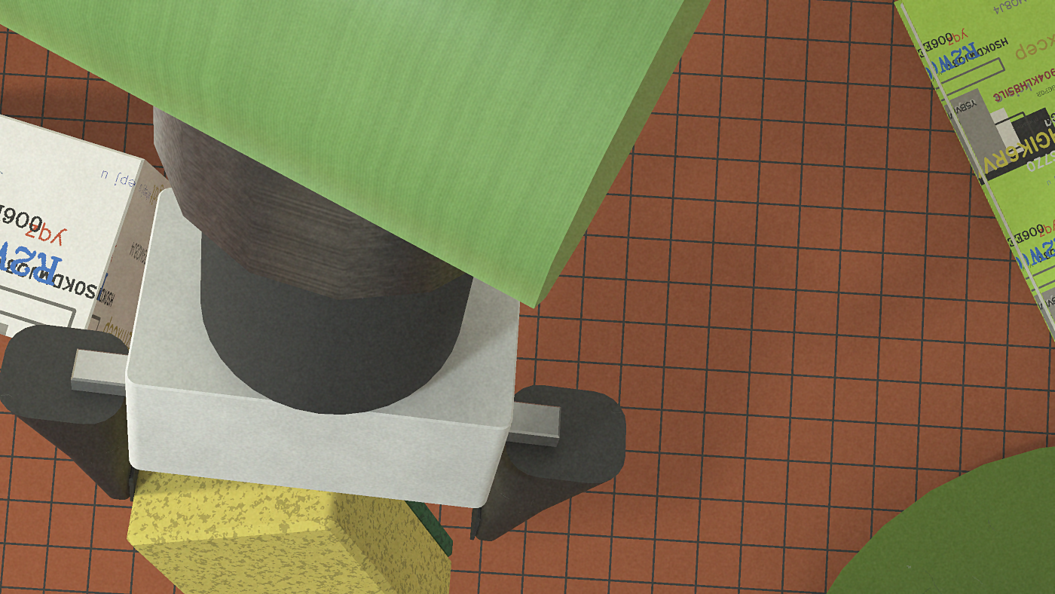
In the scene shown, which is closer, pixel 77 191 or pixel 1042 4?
pixel 77 191

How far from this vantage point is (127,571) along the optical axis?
0.693 metres

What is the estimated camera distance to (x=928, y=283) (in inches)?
27.76

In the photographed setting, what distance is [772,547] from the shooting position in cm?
69.5

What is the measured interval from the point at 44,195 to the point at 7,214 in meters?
0.014

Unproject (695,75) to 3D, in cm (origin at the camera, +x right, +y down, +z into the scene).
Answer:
(6.3, -8.3, 71.3)

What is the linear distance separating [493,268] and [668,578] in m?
0.408

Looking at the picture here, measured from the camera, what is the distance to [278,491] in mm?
503

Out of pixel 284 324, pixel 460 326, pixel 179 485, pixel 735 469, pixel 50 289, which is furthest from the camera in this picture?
pixel 735 469

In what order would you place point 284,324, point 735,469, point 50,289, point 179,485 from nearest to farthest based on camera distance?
point 284,324
point 179,485
point 50,289
point 735,469

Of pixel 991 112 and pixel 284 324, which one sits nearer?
pixel 284 324

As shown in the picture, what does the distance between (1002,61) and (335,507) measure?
0.337 metres

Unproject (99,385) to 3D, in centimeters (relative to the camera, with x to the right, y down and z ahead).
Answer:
(-10.5, 2.2, 46.5)

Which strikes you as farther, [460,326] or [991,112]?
[991,112]

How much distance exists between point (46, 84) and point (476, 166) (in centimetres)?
46.6

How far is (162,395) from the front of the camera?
1.379ft

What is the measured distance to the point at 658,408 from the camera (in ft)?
2.296

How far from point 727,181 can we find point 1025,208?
109 millimetres

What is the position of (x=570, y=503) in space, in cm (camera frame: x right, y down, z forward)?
(1.6, 7.6, 69.6)

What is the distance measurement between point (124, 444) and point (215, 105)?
208mm

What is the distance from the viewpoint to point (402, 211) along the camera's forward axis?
301 mm

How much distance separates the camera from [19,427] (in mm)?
698

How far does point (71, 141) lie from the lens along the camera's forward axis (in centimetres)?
62.9
